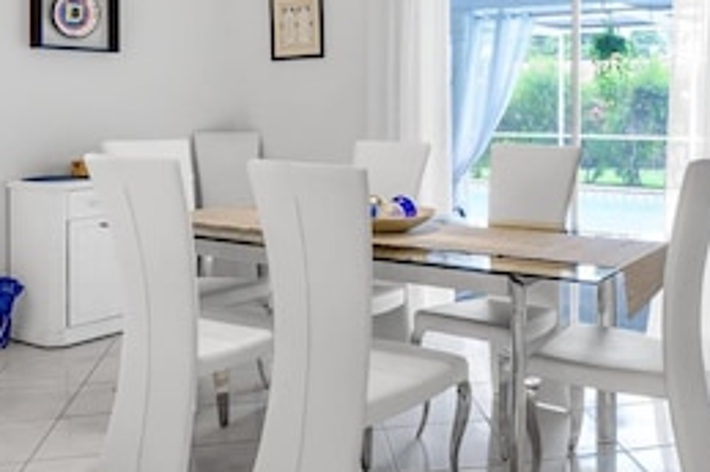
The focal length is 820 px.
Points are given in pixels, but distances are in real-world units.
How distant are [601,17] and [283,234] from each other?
2.53 m

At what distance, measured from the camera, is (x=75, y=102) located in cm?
474

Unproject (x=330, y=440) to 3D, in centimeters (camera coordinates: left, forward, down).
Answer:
(4, 220, 50)

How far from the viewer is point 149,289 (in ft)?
8.71

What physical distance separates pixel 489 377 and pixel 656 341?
4.24ft

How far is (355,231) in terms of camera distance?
2.04m

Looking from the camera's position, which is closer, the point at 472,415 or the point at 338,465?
the point at 338,465

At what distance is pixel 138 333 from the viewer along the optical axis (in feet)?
9.01

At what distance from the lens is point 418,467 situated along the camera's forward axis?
284 centimetres

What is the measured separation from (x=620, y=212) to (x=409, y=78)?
1389 millimetres

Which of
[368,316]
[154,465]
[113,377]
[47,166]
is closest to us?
[368,316]

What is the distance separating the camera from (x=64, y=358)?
4.23 m

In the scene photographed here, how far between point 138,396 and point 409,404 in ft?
2.91

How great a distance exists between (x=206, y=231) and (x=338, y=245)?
1.09 m

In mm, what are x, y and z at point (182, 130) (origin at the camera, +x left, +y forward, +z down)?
(1034, 5278, -680)

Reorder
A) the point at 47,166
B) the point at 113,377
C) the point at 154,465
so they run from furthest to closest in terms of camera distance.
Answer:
the point at 47,166
the point at 113,377
the point at 154,465

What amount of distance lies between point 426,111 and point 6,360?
235 cm

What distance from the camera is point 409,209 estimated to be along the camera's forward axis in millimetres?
3000

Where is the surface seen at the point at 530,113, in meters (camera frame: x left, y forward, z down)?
(-0.96, 4.29, -0.66)

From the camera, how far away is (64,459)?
10.0 feet

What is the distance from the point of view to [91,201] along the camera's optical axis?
437 centimetres

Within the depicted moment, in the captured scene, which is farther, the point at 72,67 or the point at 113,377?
the point at 72,67
